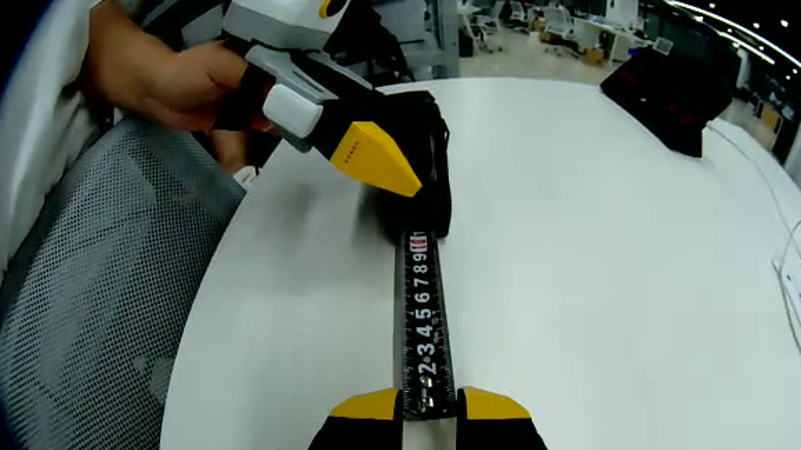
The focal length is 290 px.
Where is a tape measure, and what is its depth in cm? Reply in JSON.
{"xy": [428, 376], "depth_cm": 11.6}
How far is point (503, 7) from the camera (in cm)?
372.0
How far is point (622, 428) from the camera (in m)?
0.107
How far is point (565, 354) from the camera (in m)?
0.142
